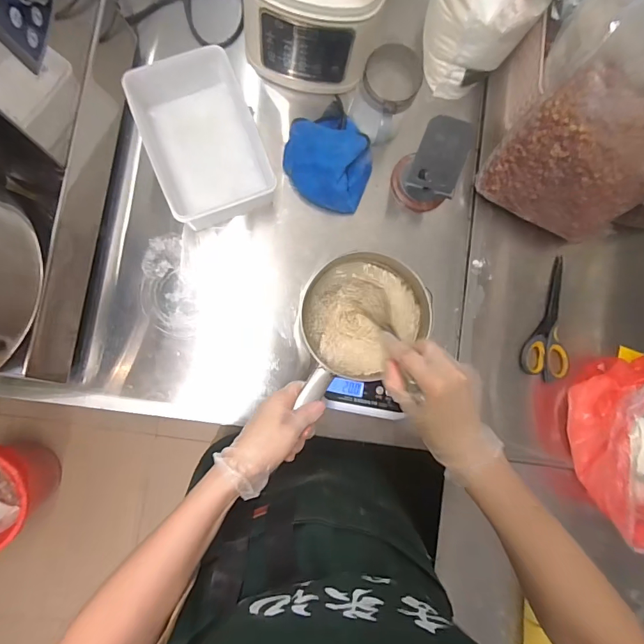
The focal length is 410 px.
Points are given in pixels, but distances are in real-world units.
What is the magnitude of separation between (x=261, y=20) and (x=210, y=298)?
0.373 metres

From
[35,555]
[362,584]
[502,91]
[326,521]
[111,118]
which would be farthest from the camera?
[35,555]

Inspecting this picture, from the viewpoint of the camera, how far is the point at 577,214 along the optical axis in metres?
0.577

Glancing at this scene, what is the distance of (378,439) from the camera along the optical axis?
0.603m

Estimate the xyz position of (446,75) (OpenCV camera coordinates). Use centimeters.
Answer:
(19.0, -38.0, 62.5)

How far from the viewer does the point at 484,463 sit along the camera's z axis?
0.395m

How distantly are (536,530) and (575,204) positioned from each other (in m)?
0.426

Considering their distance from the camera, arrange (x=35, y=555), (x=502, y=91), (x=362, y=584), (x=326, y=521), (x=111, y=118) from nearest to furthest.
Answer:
(x=362, y=584)
(x=326, y=521)
(x=111, y=118)
(x=502, y=91)
(x=35, y=555)

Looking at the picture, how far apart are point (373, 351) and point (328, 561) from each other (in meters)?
0.249

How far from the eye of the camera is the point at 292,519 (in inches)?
18.10

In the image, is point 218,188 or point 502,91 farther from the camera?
point 502,91

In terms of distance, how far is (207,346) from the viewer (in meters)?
0.608

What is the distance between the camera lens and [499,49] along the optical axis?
1.951ft

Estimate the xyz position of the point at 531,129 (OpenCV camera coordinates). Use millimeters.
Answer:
(273, -253, 536)

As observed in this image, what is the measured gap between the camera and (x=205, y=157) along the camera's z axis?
607 millimetres

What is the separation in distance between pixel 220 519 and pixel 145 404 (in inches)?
9.62

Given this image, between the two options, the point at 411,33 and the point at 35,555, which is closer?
the point at 411,33

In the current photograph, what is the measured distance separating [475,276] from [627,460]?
0.316m

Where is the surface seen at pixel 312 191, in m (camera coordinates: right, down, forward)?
(-0.016, -0.194, 0.602)

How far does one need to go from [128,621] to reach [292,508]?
0.192 m

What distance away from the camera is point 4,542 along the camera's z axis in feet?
3.543

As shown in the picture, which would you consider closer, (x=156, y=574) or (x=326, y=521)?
(x=156, y=574)

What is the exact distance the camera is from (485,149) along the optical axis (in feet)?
2.266
